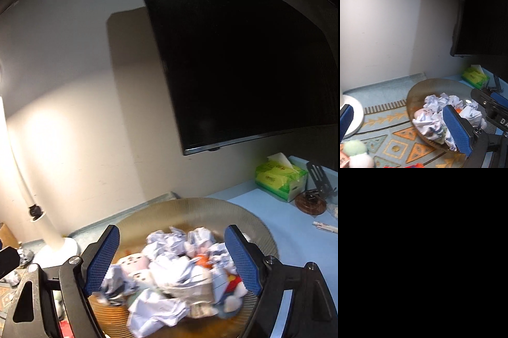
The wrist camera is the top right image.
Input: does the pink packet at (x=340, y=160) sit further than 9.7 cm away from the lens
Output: yes
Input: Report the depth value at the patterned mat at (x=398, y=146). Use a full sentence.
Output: The scene depth at the patterned mat at (x=398, y=146) is 25.0 cm.
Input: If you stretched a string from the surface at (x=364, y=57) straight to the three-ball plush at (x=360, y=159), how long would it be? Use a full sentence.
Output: The Euclidean distance from the surface at (x=364, y=57) to the three-ball plush at (x=360, y=159) measures 28.3 cm.
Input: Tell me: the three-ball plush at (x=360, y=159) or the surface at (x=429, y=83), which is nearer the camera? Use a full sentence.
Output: Looking at the three-ball plush at (x=360, y=159) and the surface at (x=429, y=83), what sits nearer the lens is the three-ball plush at (x=360, y=159).
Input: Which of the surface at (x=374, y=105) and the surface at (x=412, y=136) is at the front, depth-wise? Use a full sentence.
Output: Between the surface at (x=374, y=105) and the surface at (x=412, y=136), the one closer to the camera is the surface at (x=412, y=136).
